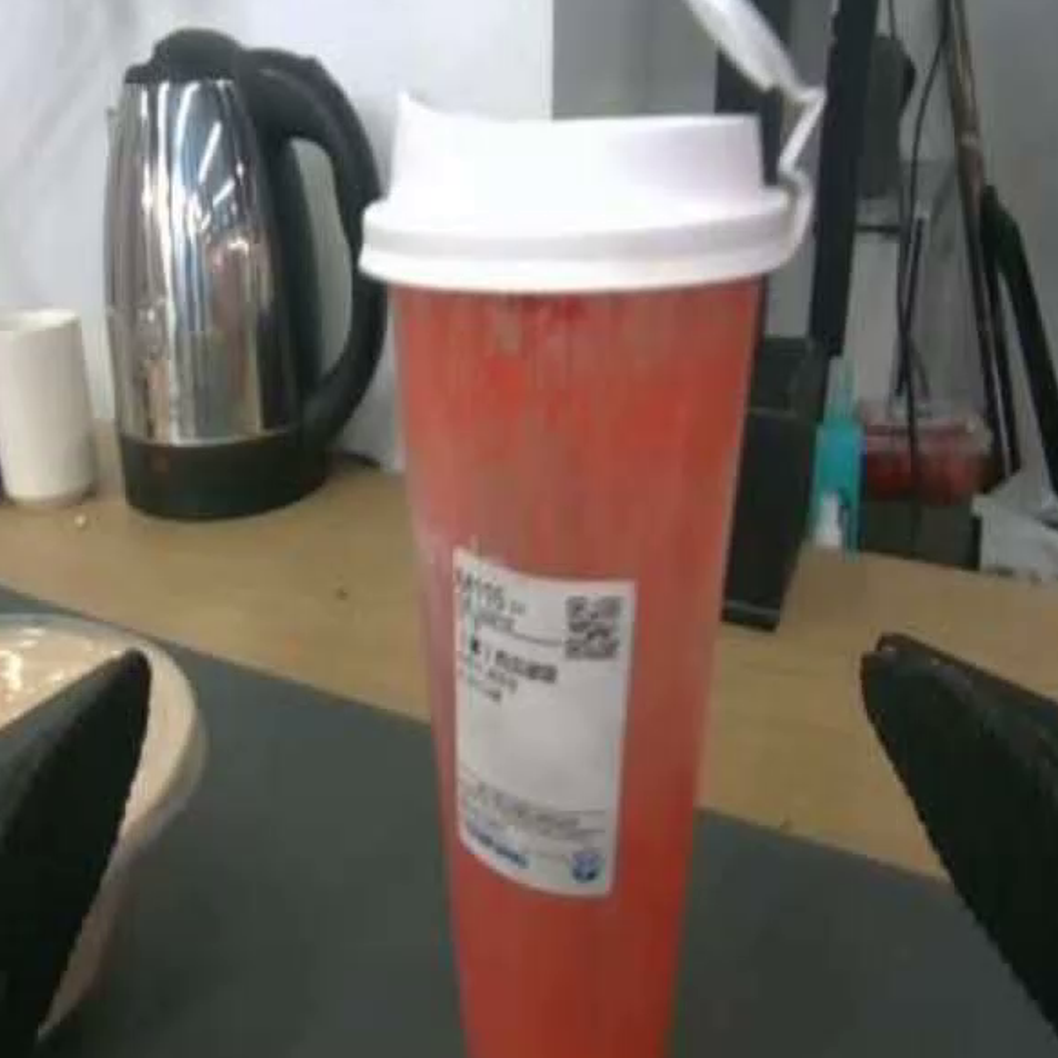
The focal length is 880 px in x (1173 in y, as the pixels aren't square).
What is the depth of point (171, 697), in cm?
28.0
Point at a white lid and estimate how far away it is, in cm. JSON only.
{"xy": [658, 199], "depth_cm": 15.5}
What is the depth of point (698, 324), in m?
0.161
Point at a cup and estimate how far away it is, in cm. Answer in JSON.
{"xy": [33, 353], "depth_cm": 61.1}
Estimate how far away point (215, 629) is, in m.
0.485
